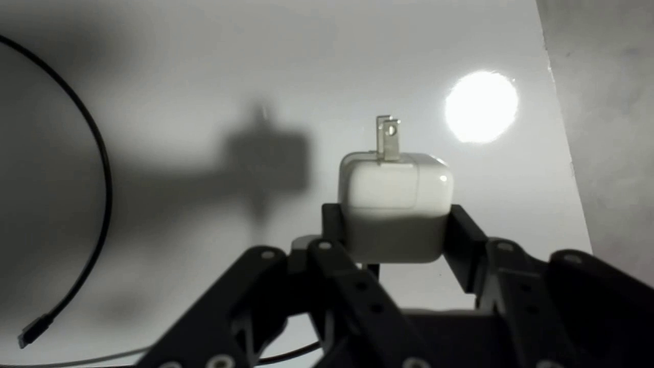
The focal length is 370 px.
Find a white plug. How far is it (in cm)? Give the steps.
Position in the image: (396, 185)
Edges: (395, 119), (395, 262)
Span in pixels = 262 - 119 = 143 px
Actual span ≈ 5.9 cm
Depth = focal length × actual span / span in pixels = 370 × 5.9 / 143 = 15.3 cm
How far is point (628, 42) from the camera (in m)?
0.76
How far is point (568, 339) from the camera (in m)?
0.08
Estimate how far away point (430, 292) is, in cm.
28.8
